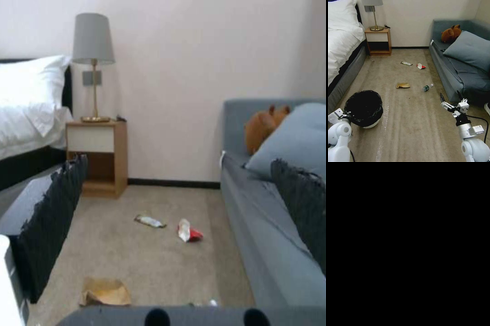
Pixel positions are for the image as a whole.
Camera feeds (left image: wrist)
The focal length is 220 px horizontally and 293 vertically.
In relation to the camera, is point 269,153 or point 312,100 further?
point 312,100

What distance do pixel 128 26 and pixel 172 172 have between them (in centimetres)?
100.9

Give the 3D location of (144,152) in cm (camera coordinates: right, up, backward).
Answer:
(-16.8, 6.9, -196.8)

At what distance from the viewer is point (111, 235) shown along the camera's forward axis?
4.003ft

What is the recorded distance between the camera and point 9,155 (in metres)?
1.187

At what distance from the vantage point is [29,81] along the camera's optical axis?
5.549 ft

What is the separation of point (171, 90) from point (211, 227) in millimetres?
963

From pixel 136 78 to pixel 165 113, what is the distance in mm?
337

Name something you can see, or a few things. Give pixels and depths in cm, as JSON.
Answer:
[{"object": "flat snack wrapper", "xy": [150, 221], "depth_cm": 134.9}, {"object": "red-white wrapper", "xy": [188, 231], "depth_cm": 119.9}]

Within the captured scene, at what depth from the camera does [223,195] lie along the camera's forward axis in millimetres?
1621

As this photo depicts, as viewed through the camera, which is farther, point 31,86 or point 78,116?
point 78,116

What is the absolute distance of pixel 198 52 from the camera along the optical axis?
1.810m

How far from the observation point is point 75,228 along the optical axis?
1278mm

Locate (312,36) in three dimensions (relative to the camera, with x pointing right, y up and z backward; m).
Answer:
(1.134, 0.725, -1.679)

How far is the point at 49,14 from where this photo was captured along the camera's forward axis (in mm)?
1916

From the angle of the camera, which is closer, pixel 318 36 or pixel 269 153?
pixel 269 153

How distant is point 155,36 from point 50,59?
890mm

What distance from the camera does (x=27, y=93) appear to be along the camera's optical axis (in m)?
1.612
